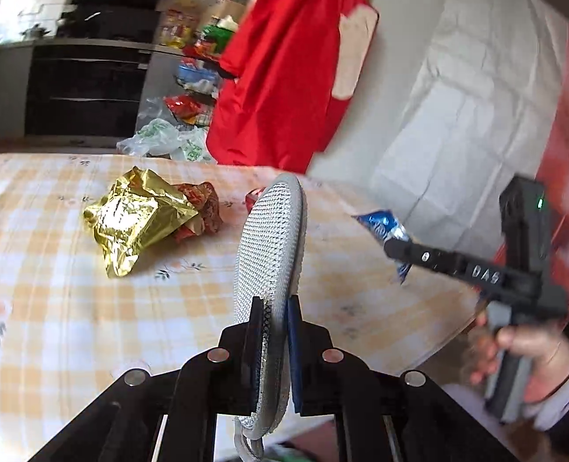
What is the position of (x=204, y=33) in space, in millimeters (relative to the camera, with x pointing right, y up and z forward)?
(-393, 1010, 1070)

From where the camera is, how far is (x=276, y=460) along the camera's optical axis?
0.296 meters

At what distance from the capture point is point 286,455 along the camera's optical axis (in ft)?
1.028

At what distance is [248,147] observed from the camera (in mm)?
697

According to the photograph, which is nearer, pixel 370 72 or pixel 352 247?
pixel 352 247

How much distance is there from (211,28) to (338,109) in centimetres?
92.0

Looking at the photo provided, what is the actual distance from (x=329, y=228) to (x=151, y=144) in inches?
37.12

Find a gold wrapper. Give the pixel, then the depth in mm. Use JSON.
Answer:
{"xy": [135, 217], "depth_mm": 282}

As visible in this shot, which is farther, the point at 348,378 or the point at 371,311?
the point at 371,311

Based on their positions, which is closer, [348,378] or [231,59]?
[348,378]

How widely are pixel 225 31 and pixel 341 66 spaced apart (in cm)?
82.2

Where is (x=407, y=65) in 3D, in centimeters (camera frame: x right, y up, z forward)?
(41.8, 55.6, 72.0)

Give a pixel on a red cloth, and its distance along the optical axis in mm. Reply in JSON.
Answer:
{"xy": [287, 72], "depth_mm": 581}

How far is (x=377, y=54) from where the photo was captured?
25.78 inches

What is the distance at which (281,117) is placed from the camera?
65.3 cm

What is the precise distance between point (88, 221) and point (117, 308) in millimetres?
126

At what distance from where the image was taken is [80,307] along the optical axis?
0.214m

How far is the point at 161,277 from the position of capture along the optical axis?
0.975 ft

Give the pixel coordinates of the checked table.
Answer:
(33,315)

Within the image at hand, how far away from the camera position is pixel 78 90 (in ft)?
4.087
